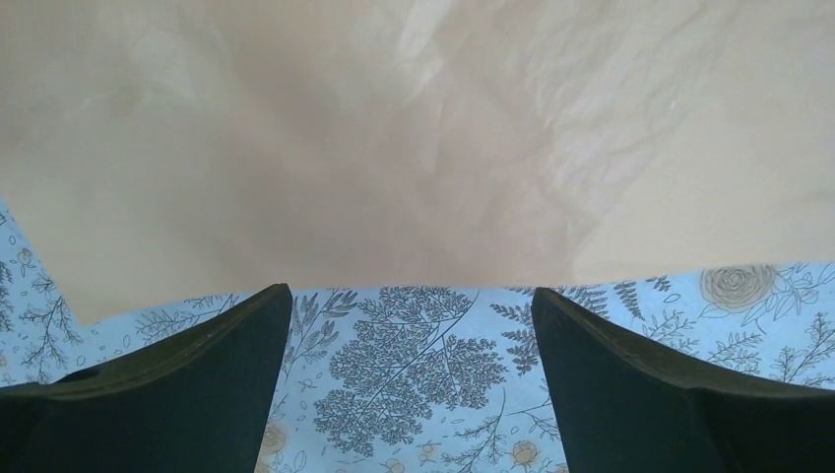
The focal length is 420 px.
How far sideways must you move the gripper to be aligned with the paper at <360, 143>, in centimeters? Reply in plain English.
The lateral move that lines the hand up with the paper at <360, 143> is 3.1 centimeters to the left.
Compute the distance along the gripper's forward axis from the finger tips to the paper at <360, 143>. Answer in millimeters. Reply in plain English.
Moving straight along its axis, the tool tip reaches the level of the paper at <360, 143> after 114 millimeters.
